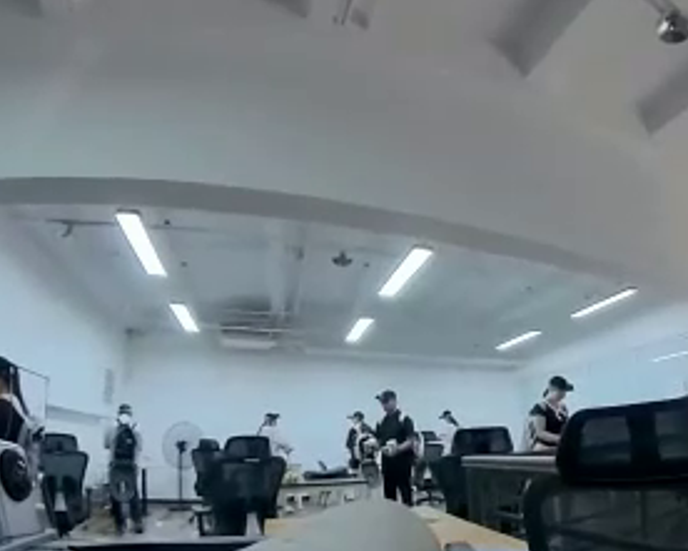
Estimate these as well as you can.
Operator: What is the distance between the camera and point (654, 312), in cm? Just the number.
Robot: 388.5
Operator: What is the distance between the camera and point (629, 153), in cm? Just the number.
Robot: 261.9
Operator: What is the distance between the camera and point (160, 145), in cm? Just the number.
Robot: 175.8
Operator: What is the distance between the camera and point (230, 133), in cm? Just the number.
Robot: 184.5
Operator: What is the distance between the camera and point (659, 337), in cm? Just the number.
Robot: 371.8
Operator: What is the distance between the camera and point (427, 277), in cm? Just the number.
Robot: 482.4
